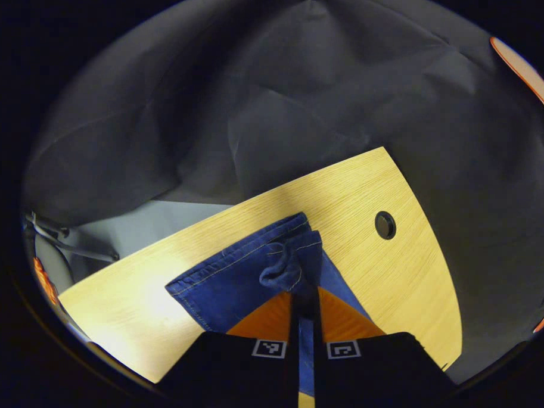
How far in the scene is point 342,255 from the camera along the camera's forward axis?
267mm

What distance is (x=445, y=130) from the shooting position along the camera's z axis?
0.21 m

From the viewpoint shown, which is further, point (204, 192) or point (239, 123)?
point (204, 192)

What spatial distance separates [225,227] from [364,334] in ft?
0.68

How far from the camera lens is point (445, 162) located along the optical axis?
0.24 meters

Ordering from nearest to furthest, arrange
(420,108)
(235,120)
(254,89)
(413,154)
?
1. (420,108)
2. (413,154)
3. (254,89)
4. (235,120)

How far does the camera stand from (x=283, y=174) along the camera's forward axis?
2.090ft

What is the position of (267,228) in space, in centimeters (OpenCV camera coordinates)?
(-0.7, 3.6, 24.6)

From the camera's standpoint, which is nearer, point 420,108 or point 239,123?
point 420,108

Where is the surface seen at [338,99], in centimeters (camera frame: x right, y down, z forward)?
(13.9, -27.2, 35.0)

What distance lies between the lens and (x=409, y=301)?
0.866ft

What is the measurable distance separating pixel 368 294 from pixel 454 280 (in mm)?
331

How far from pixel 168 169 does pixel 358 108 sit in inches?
28.02

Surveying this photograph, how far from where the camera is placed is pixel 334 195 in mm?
299

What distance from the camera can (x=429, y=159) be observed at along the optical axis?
27.7 cm

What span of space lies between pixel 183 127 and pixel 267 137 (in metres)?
0.27

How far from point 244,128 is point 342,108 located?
0.29 metres

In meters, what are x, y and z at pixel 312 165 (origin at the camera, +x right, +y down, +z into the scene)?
(0.120, -0.134, 0.550)

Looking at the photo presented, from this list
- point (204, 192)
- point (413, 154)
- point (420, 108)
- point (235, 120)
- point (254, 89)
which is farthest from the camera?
point (204, 192)

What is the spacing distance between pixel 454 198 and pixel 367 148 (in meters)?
0.25

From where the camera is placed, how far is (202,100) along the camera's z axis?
1.398ft

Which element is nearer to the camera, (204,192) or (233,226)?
(233,226)

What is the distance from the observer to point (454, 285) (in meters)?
0.29
